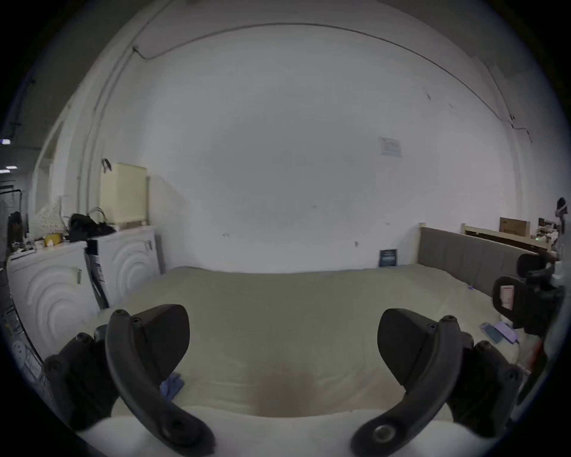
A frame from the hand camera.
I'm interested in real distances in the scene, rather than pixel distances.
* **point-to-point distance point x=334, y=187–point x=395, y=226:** 23 inches
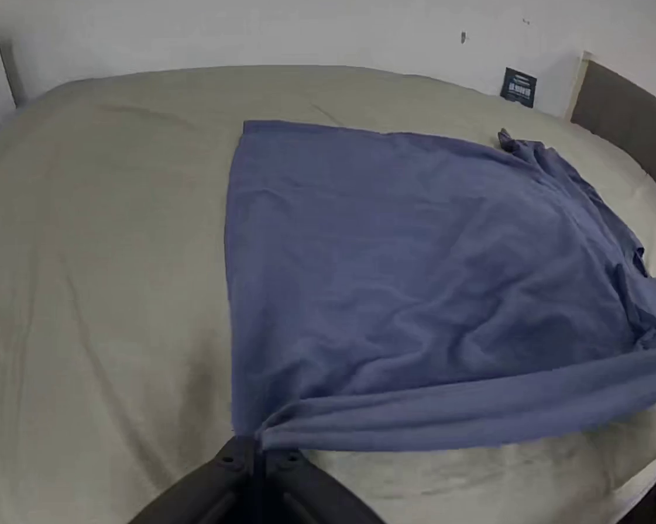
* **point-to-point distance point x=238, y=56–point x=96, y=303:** 40 inches
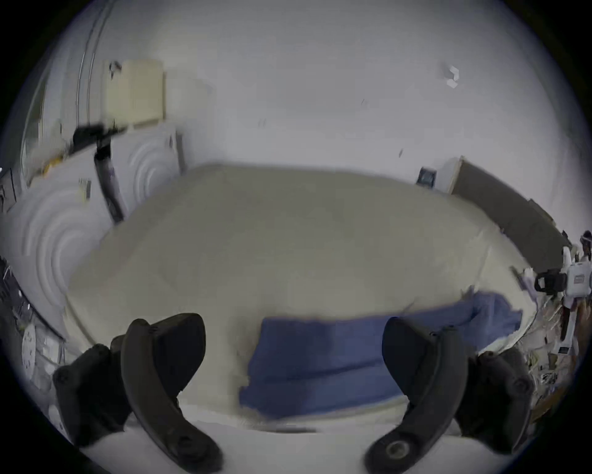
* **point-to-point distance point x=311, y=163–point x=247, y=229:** 33 inches
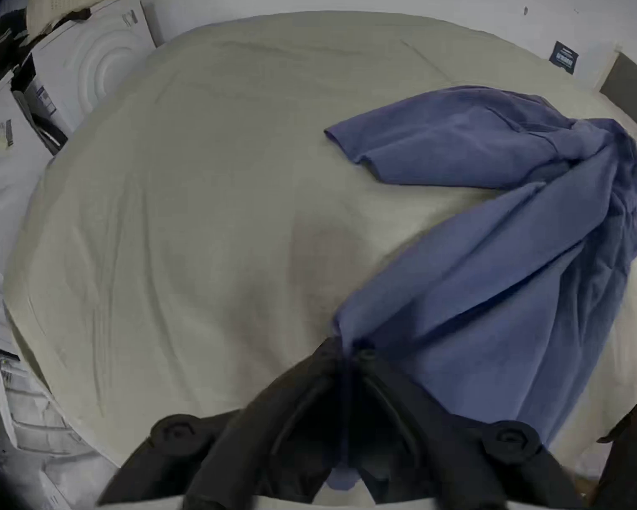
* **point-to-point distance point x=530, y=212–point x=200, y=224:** 9 inches
